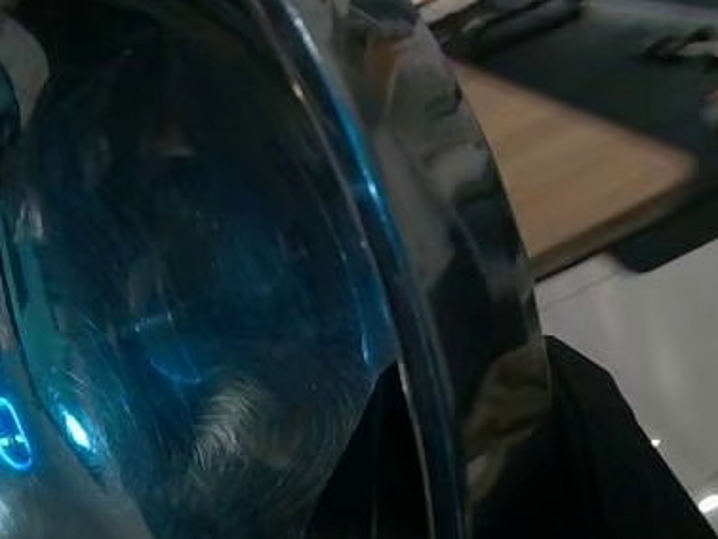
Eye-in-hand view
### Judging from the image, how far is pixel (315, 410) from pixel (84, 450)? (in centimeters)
Estimated: 6.3 cm.

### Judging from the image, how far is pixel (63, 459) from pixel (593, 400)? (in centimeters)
Estimated: 12.0 cm.

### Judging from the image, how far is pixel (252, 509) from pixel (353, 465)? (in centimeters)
Estimated: 6.3 cm.

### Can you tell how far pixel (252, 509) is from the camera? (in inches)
Maybe 5.2 in.

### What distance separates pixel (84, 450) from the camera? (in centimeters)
I'd estimate 15.7 cm.

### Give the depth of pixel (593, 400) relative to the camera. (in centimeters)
Depth: 7.9 cm.

